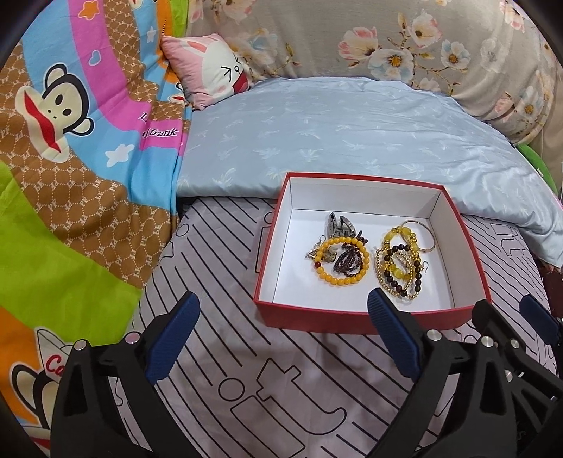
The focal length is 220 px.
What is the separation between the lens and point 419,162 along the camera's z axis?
0.331 meters

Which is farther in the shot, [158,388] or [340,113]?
[340,113]

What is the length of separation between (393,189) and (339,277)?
0.142 metres

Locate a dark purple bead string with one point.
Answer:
[347,259]

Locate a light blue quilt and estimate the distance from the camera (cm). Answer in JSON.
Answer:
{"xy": [334, 134], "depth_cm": 41.7}

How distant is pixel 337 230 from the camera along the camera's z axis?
27.5cm

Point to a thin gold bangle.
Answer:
[428,234]

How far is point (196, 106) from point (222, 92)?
0.117 metres

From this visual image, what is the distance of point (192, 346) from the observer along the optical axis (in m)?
0.192

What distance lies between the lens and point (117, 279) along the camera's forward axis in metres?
0.263

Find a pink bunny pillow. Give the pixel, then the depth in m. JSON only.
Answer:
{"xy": [211, 74], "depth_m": 0.614}

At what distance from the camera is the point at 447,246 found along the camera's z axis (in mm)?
226

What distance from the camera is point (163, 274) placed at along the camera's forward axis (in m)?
0.257

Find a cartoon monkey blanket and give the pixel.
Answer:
[70, 159]

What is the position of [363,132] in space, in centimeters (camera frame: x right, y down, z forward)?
(18.2, -21.3, 42.2)

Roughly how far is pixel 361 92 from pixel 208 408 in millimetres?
983

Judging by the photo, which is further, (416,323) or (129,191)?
(129,191)

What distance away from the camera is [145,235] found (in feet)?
1.033

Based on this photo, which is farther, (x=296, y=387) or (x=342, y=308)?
(x=342, y=308)

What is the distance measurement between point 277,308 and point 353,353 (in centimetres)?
9.7

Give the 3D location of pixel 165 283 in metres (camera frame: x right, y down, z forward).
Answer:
(-0.152, 0.071, 0.248)

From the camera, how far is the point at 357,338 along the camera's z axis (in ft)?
0.618
